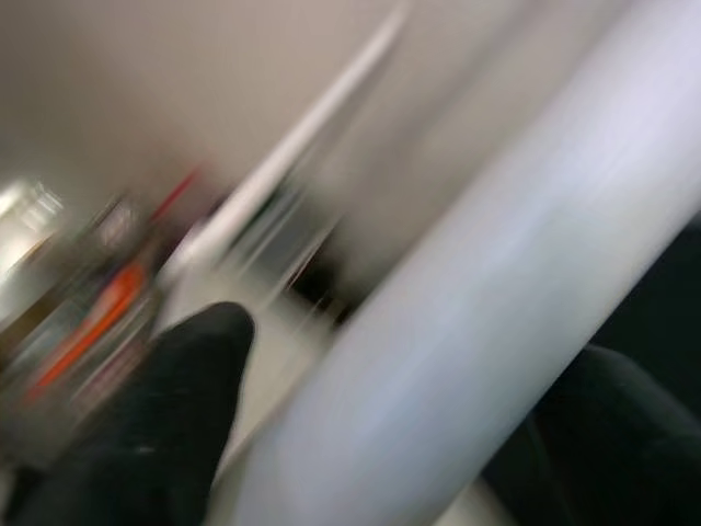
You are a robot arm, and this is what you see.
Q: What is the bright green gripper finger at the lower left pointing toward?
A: The gripper finger at the lower left is black, not bright green, and it points up and to the right.
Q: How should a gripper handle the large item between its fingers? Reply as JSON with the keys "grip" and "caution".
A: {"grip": "close the fingers evenly on opposite sides", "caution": "squeeze gently at first, since it is unclear how firm it is"}
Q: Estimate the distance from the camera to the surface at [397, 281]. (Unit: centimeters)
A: 8.2 cm, roughly.
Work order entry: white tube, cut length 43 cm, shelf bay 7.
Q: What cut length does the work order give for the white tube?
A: The work order gives a cut length of 43 cm.
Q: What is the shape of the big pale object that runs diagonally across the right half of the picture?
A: Long and cylindrical, like a tube
